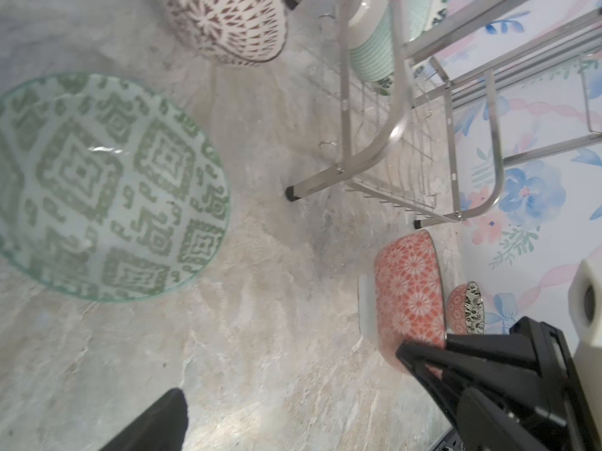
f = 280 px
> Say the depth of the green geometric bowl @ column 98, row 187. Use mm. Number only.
203
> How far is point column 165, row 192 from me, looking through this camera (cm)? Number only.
22.4
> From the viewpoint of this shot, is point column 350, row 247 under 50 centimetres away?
yep
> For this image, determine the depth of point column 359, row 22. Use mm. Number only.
293
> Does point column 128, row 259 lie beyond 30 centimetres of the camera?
nope
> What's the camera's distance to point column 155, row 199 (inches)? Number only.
8.8
